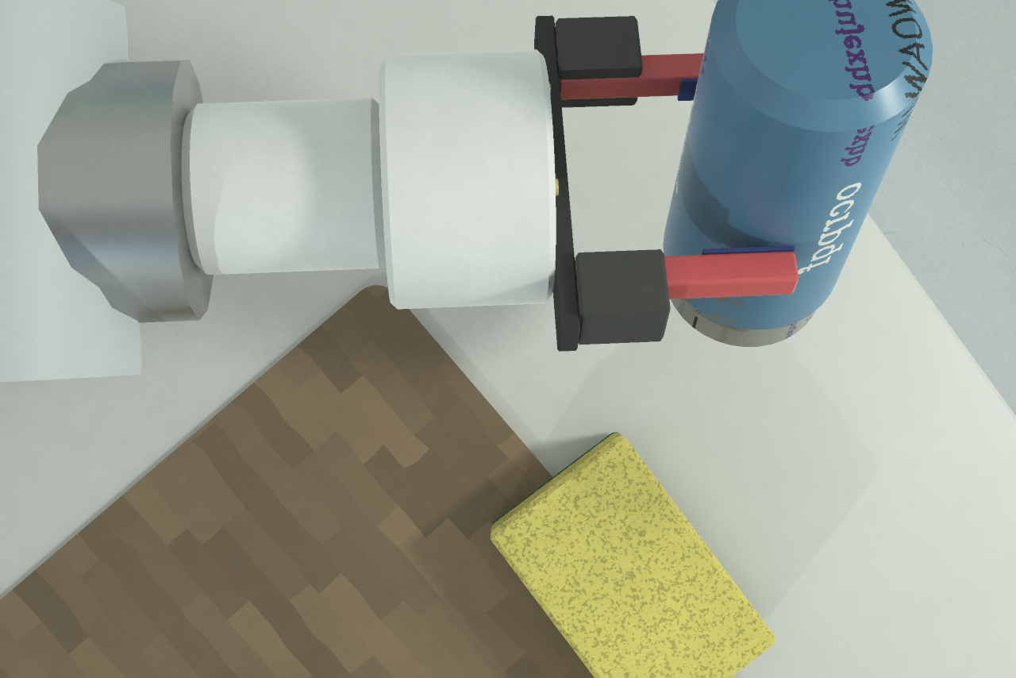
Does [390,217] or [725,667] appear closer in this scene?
[390,217]

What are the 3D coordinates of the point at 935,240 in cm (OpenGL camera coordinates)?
(36.7, 8.4, -130.1)

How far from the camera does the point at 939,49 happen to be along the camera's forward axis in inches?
51.27

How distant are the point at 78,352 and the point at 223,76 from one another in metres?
0.228

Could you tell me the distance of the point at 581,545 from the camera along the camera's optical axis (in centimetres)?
59.3

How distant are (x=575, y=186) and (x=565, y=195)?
17.4cm

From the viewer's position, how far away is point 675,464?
62.8 centimetres

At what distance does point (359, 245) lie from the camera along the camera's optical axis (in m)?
0.449

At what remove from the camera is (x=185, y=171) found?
439 mm

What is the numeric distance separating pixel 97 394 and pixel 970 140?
0.901m

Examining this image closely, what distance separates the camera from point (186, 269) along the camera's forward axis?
0.442 m

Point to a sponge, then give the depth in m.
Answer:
(628, 573), 0.593 m

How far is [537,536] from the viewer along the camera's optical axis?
593 mm

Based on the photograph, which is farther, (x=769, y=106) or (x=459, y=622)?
(x=459, y=622)

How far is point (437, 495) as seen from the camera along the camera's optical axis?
0.625 m

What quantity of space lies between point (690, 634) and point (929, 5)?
865 mm

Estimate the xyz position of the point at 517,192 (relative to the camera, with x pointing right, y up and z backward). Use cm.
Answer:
(0.3, 4.1, -42.9)
